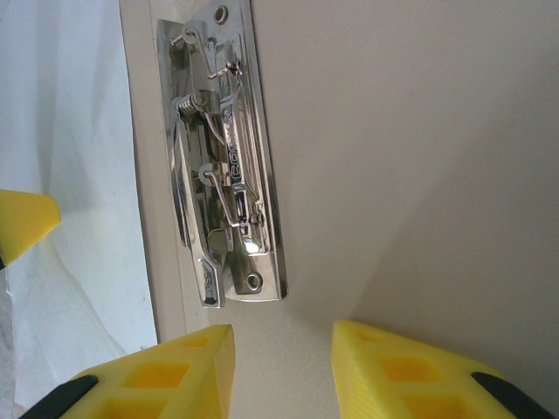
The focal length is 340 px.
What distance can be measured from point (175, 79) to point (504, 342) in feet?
0.399

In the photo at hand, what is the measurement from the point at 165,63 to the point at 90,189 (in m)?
0.097

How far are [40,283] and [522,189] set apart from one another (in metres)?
0.282

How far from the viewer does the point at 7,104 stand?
0.860 ft

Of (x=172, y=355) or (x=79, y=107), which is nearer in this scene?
(x=172, y=355)

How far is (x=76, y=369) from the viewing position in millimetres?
208

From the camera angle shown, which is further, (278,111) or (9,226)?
(9,226)

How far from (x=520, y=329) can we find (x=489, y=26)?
2.47 inches

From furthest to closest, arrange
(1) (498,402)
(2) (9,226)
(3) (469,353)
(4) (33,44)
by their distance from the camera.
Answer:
(4) (33,44), (2) (9,226), (3) (469,353), (1) (498,402)

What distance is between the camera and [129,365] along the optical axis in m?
0.068

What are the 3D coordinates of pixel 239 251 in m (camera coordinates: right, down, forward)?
(-0.013, 0.014, 0.112)

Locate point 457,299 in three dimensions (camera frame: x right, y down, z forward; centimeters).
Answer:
(4.0, 2.0, 7.6)

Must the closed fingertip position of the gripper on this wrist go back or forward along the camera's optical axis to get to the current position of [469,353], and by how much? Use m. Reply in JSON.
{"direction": "back", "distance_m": 0.018}

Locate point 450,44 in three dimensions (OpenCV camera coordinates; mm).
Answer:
(37, -36, 74)

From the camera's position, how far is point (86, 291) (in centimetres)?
19.3

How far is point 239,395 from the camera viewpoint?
4.73 inches

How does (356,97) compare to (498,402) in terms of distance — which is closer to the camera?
(498,402)

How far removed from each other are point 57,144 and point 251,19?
0.537 feet

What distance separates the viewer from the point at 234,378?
0.398 feet

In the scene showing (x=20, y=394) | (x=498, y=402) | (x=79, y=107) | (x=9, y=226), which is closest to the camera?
(x=498, y=402)

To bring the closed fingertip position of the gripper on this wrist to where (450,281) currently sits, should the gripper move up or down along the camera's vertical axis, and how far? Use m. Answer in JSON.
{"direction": "up", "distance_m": 0.019}

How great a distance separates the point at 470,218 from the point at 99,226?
0.173m

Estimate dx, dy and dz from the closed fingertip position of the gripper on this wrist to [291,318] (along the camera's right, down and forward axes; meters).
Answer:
(0.002, -0.002, 0.011)

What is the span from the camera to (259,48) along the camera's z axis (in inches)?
4.20

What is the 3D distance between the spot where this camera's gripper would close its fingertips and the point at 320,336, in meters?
0.012

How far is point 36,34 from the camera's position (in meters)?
0.218

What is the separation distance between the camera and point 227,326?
0.088 metres
